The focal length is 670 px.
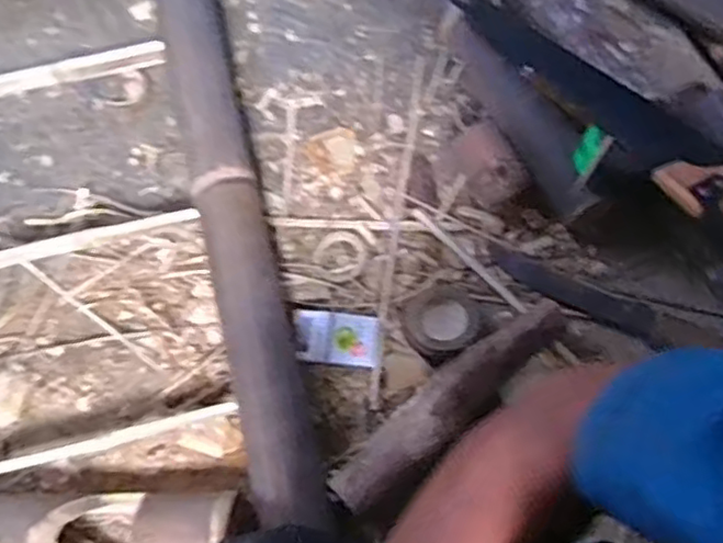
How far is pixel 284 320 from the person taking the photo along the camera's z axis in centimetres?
70.1

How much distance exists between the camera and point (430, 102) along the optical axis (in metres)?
0.839

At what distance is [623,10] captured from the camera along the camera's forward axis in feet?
2.840

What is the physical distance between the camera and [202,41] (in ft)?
2.581

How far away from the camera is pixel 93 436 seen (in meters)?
0.705

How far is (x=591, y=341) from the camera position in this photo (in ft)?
2.350

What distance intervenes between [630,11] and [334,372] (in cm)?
58.8

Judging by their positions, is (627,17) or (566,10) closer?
(566,10)

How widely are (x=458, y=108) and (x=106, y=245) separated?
1.465 ft

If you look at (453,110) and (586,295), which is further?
(453,110)

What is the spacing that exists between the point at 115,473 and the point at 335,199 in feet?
1.265

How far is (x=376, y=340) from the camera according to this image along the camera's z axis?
0.714 meters

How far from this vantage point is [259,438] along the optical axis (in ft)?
2.042

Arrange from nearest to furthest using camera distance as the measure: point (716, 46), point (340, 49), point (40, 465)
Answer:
point (40, 465)
point (716, 46)
point (340, 49)

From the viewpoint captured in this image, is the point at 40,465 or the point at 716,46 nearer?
the point at 40,465

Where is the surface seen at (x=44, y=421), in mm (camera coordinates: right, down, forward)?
(-339, 161, 709)

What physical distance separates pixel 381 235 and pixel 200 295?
215mm

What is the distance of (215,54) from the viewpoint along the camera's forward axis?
2.628 ft

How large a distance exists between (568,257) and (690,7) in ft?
0.943

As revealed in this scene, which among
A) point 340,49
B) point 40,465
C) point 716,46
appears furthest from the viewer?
point 340,49

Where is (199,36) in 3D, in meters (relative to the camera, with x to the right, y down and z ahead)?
(-0.187, -0.270, 0.787)

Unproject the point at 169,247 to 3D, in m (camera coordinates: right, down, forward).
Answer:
(-0.220, -0.027, 0.771)

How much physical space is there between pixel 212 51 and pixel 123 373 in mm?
385
